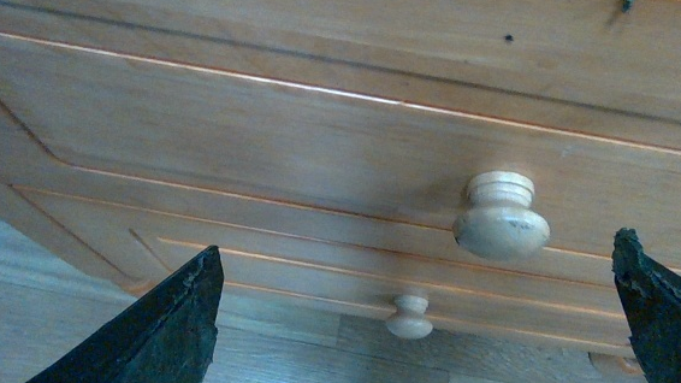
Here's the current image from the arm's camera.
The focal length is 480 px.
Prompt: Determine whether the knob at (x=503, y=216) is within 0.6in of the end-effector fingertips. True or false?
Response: false

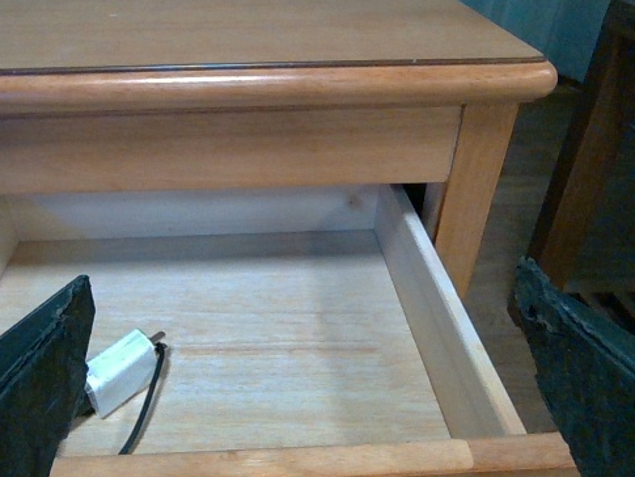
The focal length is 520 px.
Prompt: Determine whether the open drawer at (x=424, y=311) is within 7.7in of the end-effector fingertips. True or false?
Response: false

